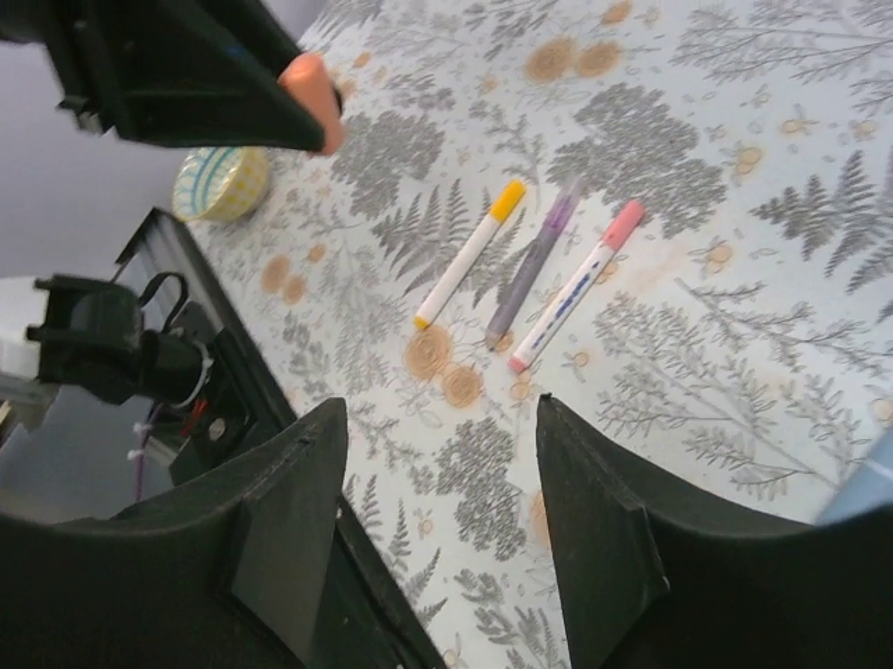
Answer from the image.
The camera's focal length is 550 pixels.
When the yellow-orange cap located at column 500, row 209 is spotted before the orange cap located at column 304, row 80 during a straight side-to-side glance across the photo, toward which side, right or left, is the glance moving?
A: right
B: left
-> B
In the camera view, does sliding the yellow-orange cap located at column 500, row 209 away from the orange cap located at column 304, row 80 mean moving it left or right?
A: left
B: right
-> B
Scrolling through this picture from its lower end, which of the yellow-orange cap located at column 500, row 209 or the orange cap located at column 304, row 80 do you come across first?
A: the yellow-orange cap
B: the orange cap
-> A
